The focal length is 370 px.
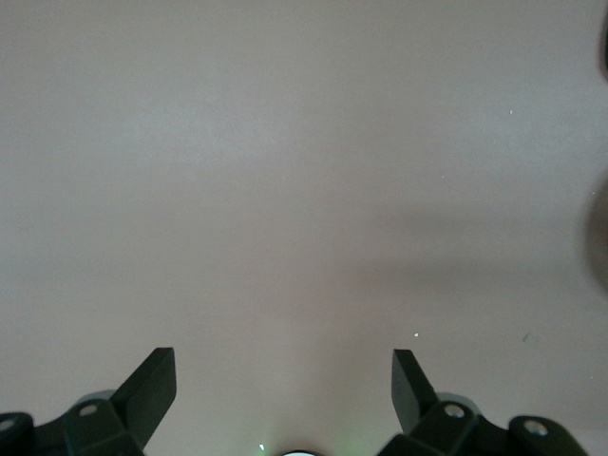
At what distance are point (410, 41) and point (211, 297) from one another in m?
0.53

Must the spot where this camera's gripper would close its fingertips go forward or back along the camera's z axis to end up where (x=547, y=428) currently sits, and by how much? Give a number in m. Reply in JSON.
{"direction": "back", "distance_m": 0.067}

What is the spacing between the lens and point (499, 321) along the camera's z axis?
632 millimetres

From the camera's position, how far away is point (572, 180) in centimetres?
58.5

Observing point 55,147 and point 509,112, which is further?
point 55,147

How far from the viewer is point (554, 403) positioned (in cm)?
65.4

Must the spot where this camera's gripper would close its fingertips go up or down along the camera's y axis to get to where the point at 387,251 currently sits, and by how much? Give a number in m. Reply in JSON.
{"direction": "up", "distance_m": 0.030}

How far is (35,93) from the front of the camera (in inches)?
23.69

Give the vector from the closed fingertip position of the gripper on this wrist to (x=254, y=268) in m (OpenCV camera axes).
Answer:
(-0.081, 0.000, 0.472)

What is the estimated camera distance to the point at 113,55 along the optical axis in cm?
58.5

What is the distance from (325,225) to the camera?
2.023ft

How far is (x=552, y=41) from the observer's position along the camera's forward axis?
550 millimetres

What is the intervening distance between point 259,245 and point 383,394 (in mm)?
352

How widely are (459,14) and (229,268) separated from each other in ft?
1.77

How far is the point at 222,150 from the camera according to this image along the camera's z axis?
0.60 meters

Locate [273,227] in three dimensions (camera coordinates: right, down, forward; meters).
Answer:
(-0.057, -0.008, 0.622)

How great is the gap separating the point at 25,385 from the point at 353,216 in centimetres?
70.2

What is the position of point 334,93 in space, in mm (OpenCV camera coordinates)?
(44, -218, 578)

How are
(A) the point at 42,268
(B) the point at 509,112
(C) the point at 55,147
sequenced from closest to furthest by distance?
(B) the point at 509,112 < (C) the point at 55,147 < (A) the point at 42,268

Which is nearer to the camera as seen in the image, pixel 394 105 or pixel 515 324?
pixel 394 105

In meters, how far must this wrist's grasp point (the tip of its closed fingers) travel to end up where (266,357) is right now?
0.53

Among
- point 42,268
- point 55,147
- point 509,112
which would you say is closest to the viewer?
point 509,112

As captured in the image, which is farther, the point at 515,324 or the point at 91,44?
the point at 515,324

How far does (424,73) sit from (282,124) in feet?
0.77

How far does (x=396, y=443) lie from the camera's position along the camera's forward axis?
87 mm

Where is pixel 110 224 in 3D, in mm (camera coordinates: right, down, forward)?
(-341, -13, 636)

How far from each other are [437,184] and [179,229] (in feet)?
1.44
